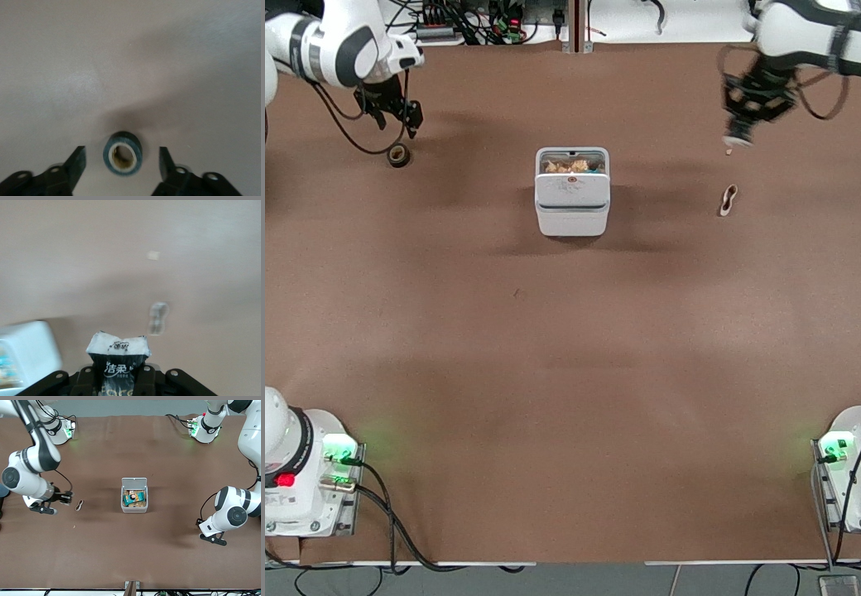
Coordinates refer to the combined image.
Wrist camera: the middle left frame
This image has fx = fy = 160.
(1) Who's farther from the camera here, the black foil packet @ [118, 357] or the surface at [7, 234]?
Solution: It would be the surface at [7, 234].
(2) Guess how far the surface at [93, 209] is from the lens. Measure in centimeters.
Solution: About 31.6 cm.
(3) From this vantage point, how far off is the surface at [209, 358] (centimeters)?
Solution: Looks like 35.8 cm.
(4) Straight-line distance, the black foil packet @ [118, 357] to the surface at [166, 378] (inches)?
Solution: 1.4 in or so.
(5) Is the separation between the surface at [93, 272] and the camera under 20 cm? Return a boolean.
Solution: false
